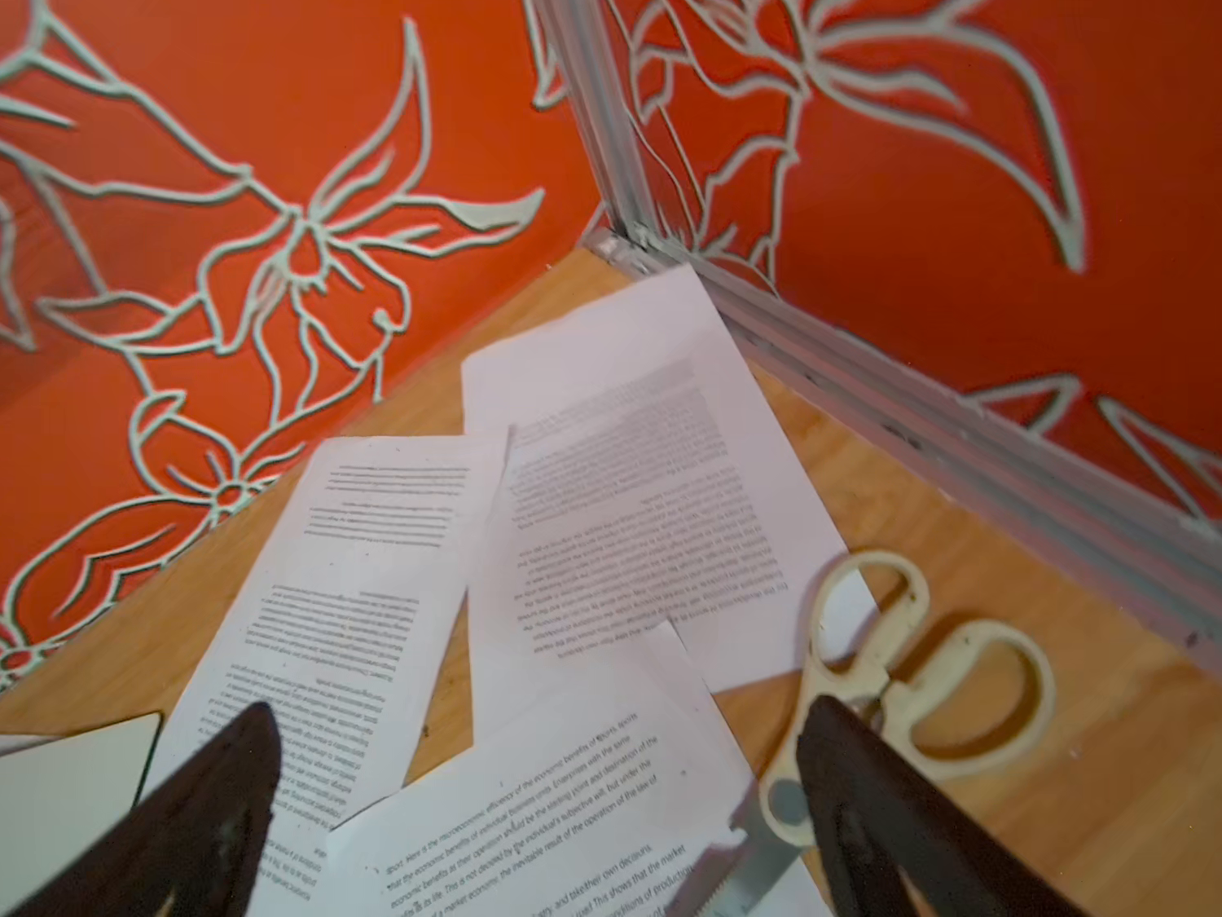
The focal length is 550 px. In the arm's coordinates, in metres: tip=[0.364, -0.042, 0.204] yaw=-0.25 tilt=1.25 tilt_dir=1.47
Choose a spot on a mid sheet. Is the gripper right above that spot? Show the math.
Mid sheet: pixel (570, 817)
Where the gripper would land: (740, 857)
Gap right in the image ≈ -0.073 m
Gap up in the image ≈ 0.018 m
Image right, in the arm's axes = (cos(yaw), sin(yaw)) = (cos(-0.25), sin(-0.25)) = (0.969, -0.247)
Image up, in the arm's axes = (-sin(yaw), cos(yaw)) = (0.247, 0.969)
Move = gap right · image right + gap up · image up = -0.073 · (0.969, -0.247) + 0.018 · (0.247, 0.969) = (-0.066, 0.035) m
Target = tip + move = (0.364, -0.042) + (-0.066, 0.035) = (0.298, -0.007) m
Length of the move = √((-0.066)² + 0.035²) = 0.075 m
Lined up (within 0.02 m)? 0.075 ≥ 0.02, so no
